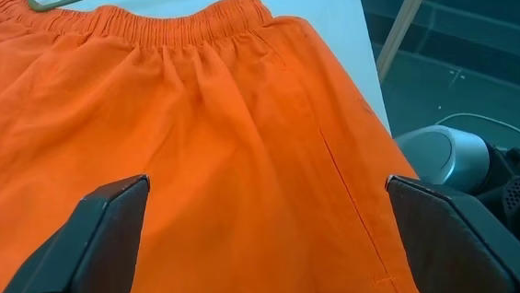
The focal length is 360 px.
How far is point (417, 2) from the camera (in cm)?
72.5
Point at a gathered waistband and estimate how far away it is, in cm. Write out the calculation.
Location: (233, 16)
Edge pixels: (4, 13), (263, 23)
Span in pixels = √((263 - 4)² + (23 - 13)²) = 259 px
True span ≈ 20.1 cm
Depth = focal length × true span / span in pixels = 360 × 20.1 / 259 = 27.9 cm
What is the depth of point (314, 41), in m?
0.241
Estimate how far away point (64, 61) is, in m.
0.255
